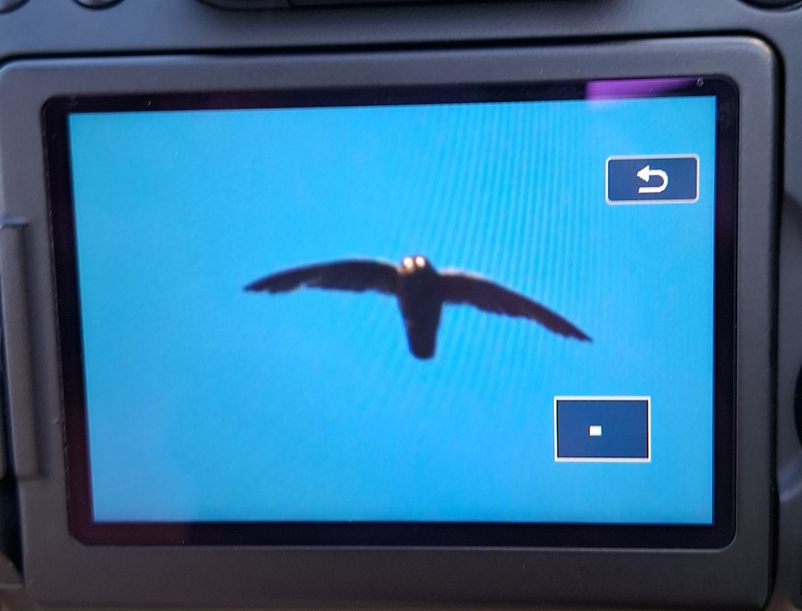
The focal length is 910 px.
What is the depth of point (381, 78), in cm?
8.8
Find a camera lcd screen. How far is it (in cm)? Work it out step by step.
Location: (401, 312)
Edge pixels: (59, 317), (733, 317)
Span in the image = 733 − 59 = 674 px
True span ≈ 6.7 cm
Depth = focal length × true span ÷ span in the image = 910 × 6.7 ÷ 674 = 9.0 cm
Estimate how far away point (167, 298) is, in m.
0.092
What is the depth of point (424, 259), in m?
0.090
